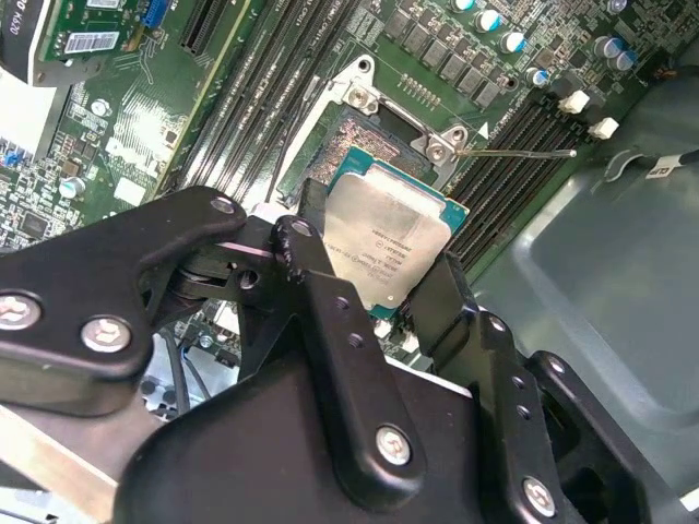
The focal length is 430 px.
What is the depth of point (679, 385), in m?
0.135
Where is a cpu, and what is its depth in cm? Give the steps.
Pixel: (386, 247)
Edge pixels: (326, 207), (430, 267)
Apparent span = sqrt((430 - 326)^2 + (267 - 207)^2) = 120 px
Actual span: about 4.1 cm
Depth = focal length * actual span / apparent span = 430 * 4.1 / 120 = 14.7 cm
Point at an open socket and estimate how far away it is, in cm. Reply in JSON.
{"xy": [370, 137], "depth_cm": 21.0}
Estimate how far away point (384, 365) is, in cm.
7.6
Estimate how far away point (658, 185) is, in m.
0.182
